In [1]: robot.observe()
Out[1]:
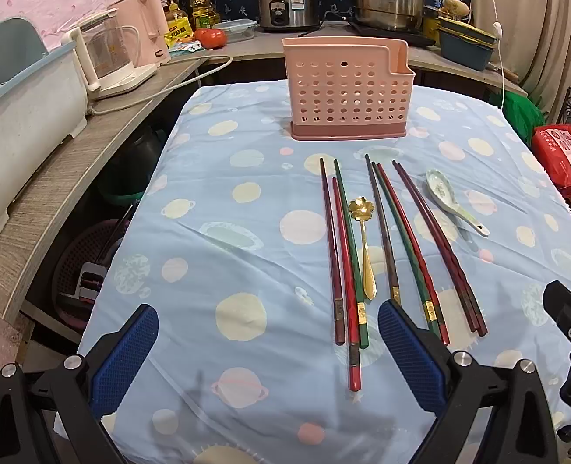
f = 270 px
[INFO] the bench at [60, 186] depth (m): 0.274
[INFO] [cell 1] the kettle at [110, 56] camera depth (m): 0.423
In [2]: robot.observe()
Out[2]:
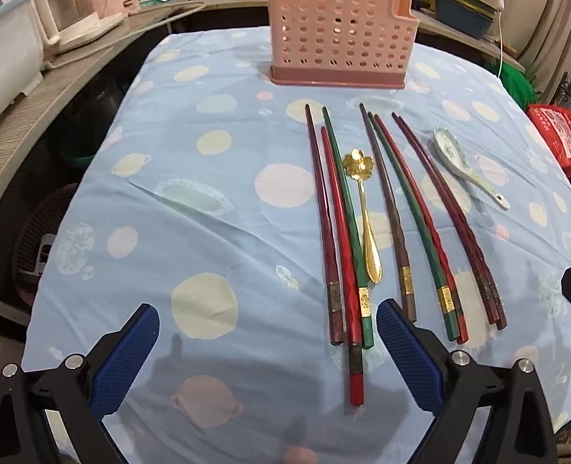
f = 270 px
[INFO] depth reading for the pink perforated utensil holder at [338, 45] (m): 0.252
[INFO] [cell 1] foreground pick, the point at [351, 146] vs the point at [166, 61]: point at [351, 146]
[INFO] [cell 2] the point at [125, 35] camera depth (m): 0.318
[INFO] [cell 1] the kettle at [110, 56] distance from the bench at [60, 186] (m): 0.382
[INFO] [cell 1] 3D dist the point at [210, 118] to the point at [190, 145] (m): 0.091
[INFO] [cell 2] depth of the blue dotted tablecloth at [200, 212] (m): 0.200
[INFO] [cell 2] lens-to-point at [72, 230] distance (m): 0.191
